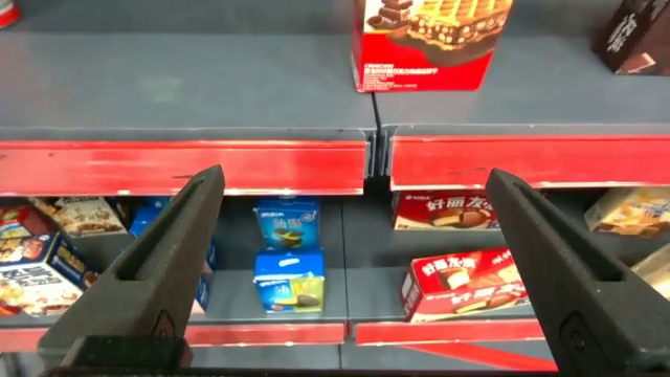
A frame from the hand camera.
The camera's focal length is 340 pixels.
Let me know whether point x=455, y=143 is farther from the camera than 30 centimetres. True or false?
false
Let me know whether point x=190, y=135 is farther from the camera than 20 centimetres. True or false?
true
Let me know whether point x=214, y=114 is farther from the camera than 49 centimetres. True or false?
false
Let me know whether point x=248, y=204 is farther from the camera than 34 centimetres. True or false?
true
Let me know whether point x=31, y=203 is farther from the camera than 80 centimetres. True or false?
false
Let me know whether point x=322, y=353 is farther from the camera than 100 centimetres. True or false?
false
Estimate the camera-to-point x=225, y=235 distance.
63.2 centimetres
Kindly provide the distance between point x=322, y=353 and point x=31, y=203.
51.7 centimetres
